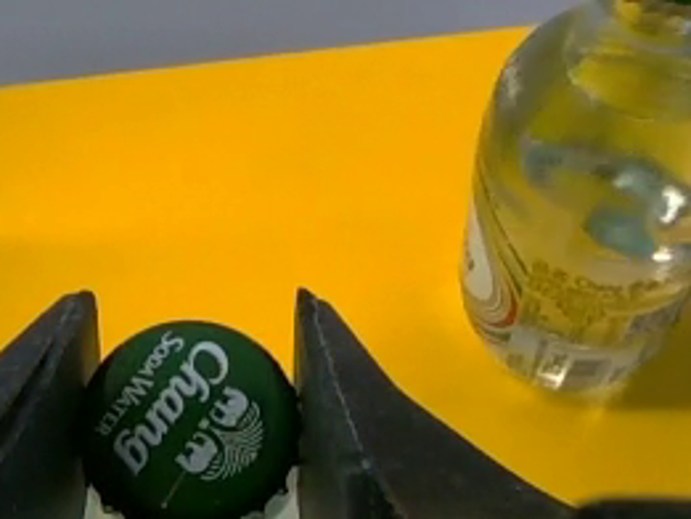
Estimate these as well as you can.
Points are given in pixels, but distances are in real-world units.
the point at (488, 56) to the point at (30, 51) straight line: 30 centimetres
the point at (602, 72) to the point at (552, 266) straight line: 5 centimetres
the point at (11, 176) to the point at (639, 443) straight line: 23 centimetres
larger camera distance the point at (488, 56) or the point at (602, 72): The point at (488, 56)
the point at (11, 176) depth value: 38 centimetres
